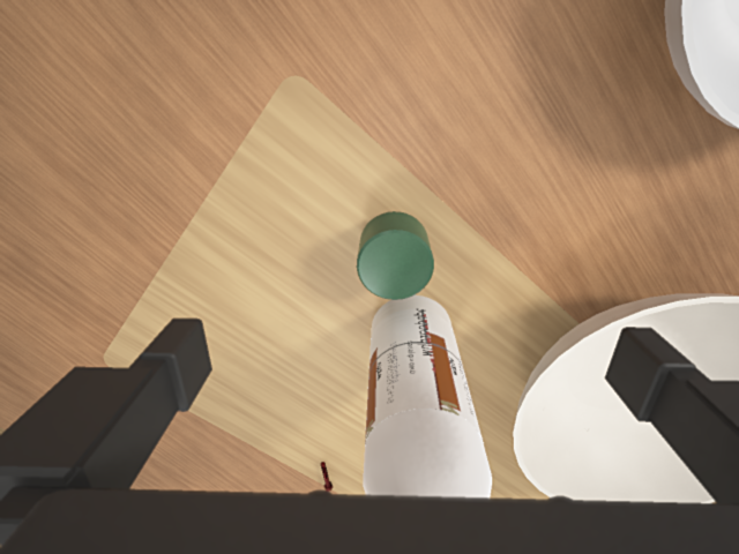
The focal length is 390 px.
<question>Distance of the bottle at (x=420, y=407) from the lens?
[A] 14.8 centimetres
[B] 22.4 centimetres</question>
<answer>A</answer>
<question>Ranking the bolt at (x=326, y=478) and the cylinder at (x=395, y=256) by distance from the camera, which comes out farther?
[A] the cylinder
[B] the bolt</question>
<answer>B</answer>
<question>Tell me the distance from the viewpoint to the bowl at (x=592, y=421).
[A] 51.9 centimetres
[B] 25.7 centimetres</question>
<answer>B</answer>
